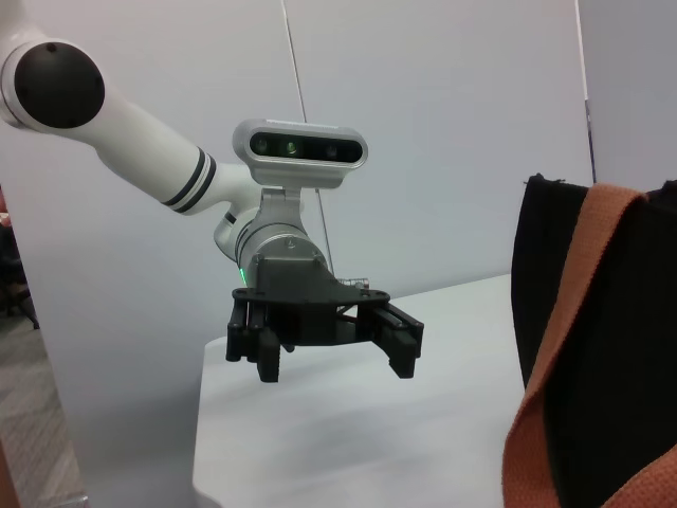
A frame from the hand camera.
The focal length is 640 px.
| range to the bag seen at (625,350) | 31 cm |
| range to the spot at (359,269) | 92 cm |
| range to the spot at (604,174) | 94 cm |
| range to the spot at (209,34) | 83 cm |
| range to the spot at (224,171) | 62 cm |
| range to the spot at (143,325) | 89 cm |
